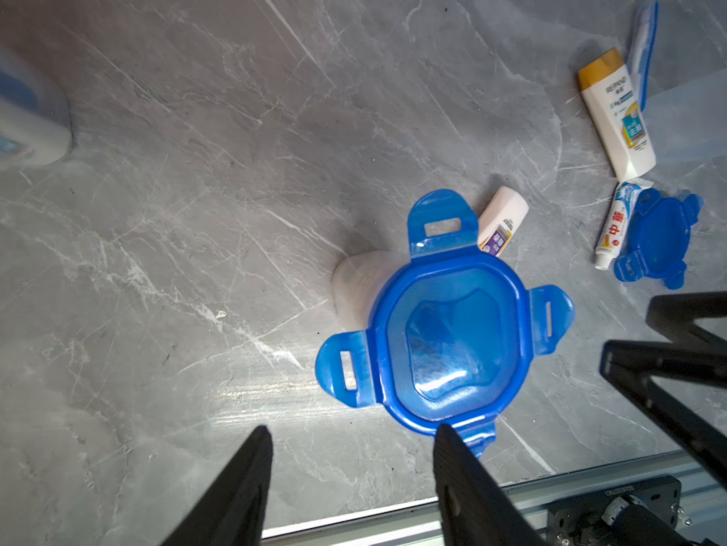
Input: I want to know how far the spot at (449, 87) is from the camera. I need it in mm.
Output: 283 mm
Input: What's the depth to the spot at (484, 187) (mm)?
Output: 304 mm
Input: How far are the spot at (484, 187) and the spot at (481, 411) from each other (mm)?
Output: 217 mm
